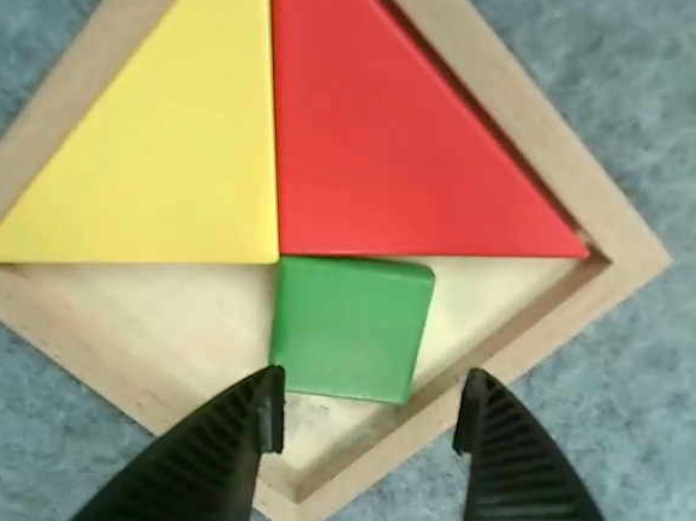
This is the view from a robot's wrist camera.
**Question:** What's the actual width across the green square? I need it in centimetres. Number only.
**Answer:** 3.5

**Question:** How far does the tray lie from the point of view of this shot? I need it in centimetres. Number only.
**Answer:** 12.1

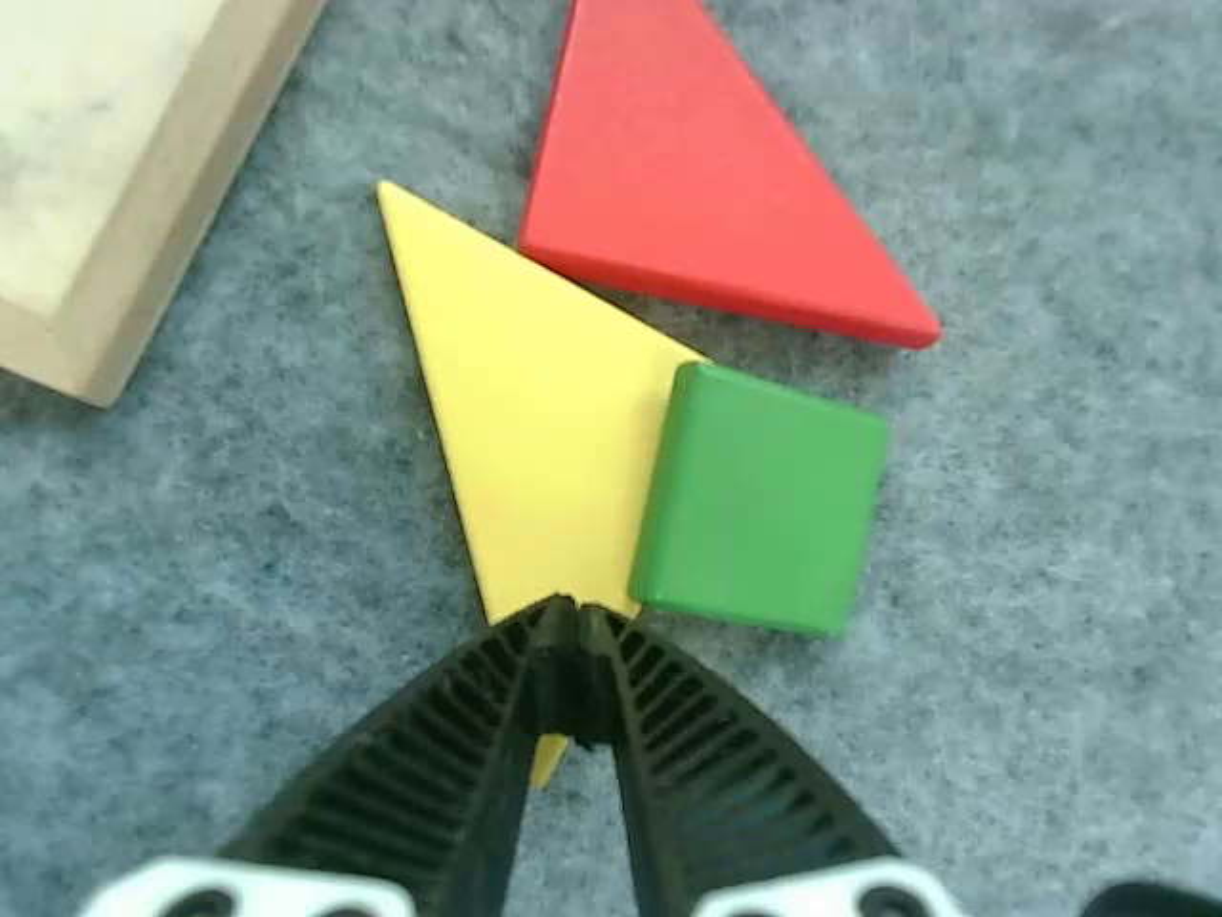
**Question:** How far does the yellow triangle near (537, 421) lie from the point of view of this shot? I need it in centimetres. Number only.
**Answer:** 12.8

